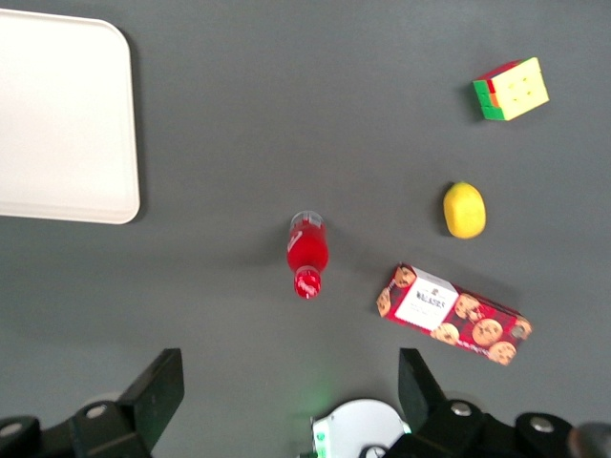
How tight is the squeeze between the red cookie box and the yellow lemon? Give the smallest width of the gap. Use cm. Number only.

7.3

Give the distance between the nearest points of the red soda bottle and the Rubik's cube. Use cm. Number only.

26.1

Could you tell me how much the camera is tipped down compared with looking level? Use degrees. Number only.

70

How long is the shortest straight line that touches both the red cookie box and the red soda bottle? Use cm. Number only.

13.7

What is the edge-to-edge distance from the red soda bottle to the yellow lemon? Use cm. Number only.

17.6

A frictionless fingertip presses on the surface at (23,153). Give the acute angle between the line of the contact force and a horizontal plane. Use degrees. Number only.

90

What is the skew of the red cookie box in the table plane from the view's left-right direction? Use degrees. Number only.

25

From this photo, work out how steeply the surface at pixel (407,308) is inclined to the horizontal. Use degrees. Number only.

1

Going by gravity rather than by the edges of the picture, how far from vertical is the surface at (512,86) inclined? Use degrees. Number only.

88

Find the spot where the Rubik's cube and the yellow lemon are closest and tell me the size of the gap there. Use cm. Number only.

8.8

